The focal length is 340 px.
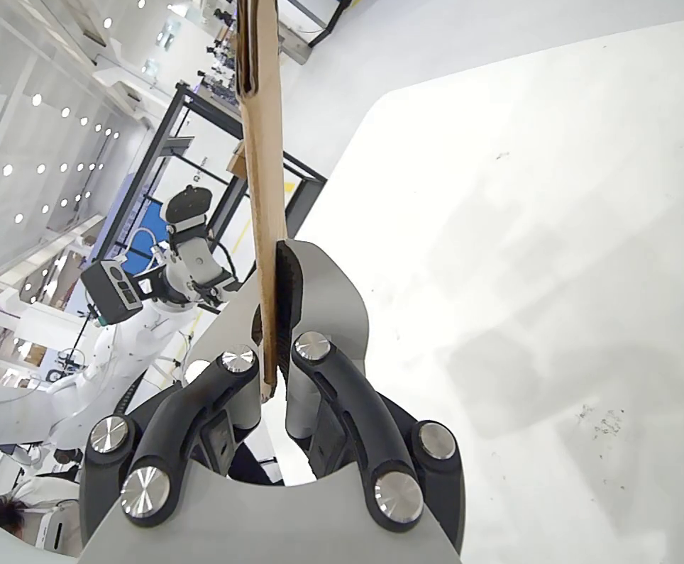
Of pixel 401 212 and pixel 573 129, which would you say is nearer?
pixel 573 129

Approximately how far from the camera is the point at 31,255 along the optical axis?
4.38 metres

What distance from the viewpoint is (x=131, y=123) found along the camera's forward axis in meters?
5.03

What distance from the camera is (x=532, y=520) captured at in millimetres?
234

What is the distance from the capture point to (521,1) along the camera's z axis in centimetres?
153.6

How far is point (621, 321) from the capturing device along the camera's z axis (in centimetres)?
24.1

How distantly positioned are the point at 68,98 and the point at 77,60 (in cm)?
56.3

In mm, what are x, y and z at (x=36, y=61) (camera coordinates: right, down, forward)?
(-3800, -2762, 3378)

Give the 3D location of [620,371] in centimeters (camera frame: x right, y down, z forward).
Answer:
(17.1, 5.5, 23.1)

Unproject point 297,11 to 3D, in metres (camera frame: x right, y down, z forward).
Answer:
(-0.508, -3.085, 3.574)

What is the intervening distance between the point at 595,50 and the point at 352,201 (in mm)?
376

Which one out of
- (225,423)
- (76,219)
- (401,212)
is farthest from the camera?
(76,219)

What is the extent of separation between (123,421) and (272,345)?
46mm

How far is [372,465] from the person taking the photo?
0.07m

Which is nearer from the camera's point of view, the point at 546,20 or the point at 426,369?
the point at 426,369

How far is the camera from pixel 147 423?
0.07 metres

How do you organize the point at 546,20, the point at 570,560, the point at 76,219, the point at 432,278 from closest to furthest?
the point at 570,560, the point at 432,278, the point at 546,20, the point at 76,219

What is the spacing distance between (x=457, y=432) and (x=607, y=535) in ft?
0.37

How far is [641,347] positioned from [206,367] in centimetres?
26.1

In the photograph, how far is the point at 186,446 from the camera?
2.54 inches

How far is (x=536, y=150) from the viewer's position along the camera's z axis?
345 mm

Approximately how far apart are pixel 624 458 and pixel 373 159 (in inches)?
20.68

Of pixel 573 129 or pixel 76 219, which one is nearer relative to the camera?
pixel 573 129
